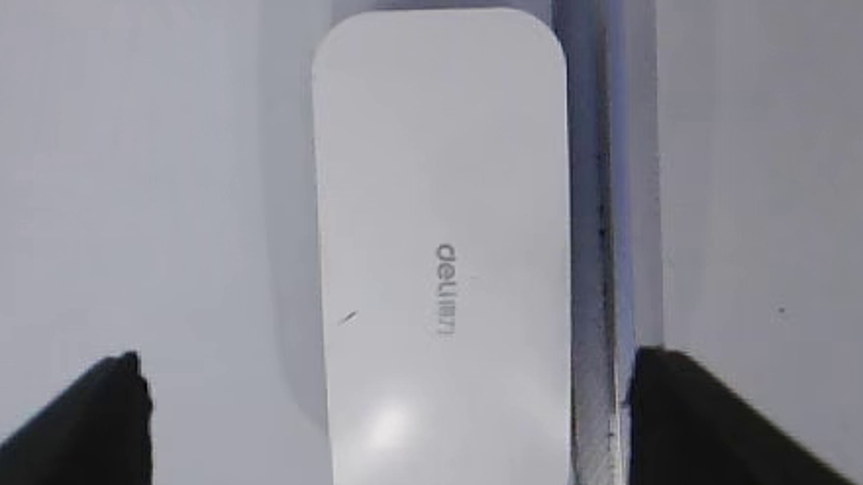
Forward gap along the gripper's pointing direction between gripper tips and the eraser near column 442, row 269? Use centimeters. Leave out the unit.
10.9
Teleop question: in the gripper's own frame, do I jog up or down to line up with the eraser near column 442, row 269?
down
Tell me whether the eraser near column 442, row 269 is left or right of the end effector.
right
